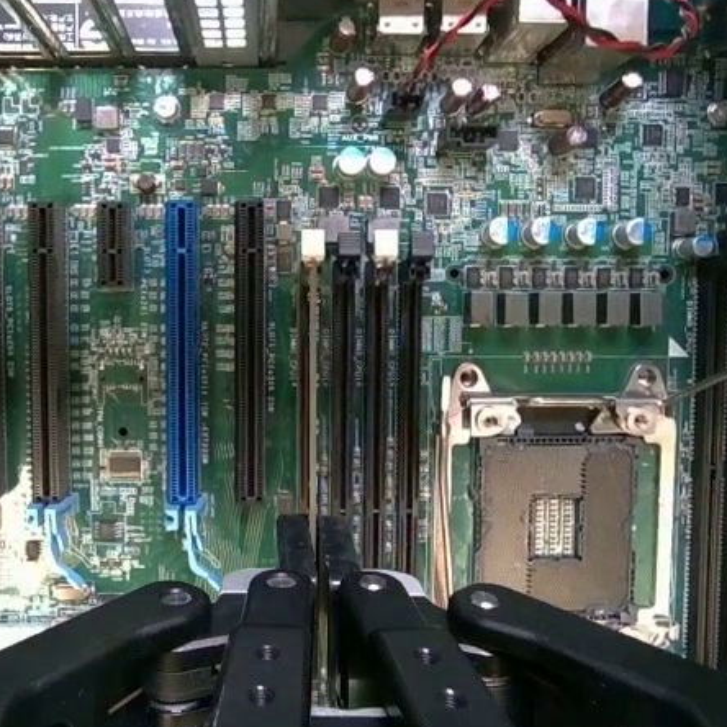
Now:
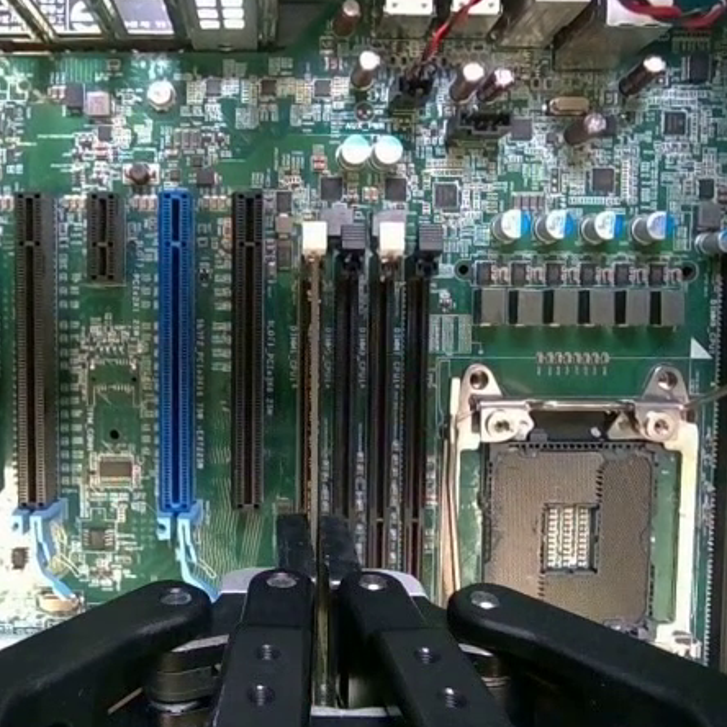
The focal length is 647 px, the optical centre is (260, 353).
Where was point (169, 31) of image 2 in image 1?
[174, 49]
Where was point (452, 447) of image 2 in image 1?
[444, 442]
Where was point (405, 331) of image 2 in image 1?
[399, 332]
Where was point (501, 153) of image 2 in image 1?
[489, 163]
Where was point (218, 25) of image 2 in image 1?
[221, 44]
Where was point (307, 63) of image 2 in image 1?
[305, 78]
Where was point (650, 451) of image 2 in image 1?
[631, 444]
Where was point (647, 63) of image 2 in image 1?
[625, 78]
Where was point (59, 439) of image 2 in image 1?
[71, 436]
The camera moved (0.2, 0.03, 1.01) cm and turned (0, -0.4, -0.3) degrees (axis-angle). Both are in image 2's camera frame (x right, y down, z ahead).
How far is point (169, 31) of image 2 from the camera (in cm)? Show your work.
Match in image 1: (174, 49)
Lens distortion: small
Without the rotation = (174, 49) rotated by (0, 0.4, 0.3) degrees = (180, 49)
Parallax in y = 49 − 31 = 18 px
Pixels from centre = 49 − 353 = -304 px
Depth = (focal length × move down − pixels from centre × move ahead) / parallax = (647 × 0.03 − (-304) × 1.01) / 18 = (19.41 − (-307.04)) / 18 = 326.45 / 18 = 18.1 cm
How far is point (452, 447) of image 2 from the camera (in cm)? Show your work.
Match in image 1: (444, 442)
Lens distortion: small
Without the rotation = (444, 442) rotated by (0, 0.4, 0.3) degrees = (448, 443)
Parallax in x = 448 − 452 = -4 px, too small to triangulate
Depth by eye ≈ 18.3 cm
